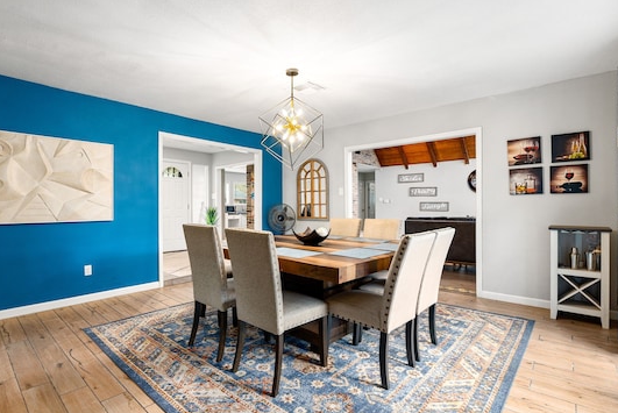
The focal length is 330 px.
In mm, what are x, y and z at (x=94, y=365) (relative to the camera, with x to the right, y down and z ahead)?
(-1419, 1054, 2058)

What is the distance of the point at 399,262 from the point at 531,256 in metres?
2.51

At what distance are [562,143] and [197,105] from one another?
3.90 m

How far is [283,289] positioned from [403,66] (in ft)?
7.08

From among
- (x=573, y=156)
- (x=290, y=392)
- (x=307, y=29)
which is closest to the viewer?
(x=290, y=392)

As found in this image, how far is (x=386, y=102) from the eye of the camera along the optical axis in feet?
13.0

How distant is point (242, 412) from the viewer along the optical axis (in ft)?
5.43

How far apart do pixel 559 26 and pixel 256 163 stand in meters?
4.12

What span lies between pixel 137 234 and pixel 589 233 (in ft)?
15.6

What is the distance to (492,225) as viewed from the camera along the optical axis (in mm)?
3820

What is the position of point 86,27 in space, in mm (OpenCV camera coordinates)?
(-1499, -1205, 2091)

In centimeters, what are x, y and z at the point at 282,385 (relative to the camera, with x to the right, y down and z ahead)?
(-16, 105, 190)

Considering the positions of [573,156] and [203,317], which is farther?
[573,156]

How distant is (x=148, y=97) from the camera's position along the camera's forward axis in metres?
3.52

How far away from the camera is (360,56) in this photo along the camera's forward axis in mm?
2670

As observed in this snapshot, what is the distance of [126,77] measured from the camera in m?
2.95

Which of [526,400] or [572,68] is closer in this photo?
[526,400]

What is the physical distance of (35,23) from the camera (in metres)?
2.03

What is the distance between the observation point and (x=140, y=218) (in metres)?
3.87

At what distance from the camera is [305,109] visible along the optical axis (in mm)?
4198

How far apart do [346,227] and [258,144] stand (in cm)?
247

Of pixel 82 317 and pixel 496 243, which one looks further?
pixel 496 243

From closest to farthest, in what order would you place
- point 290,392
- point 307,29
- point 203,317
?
point 290,392 < point 307,29 < point 203,317
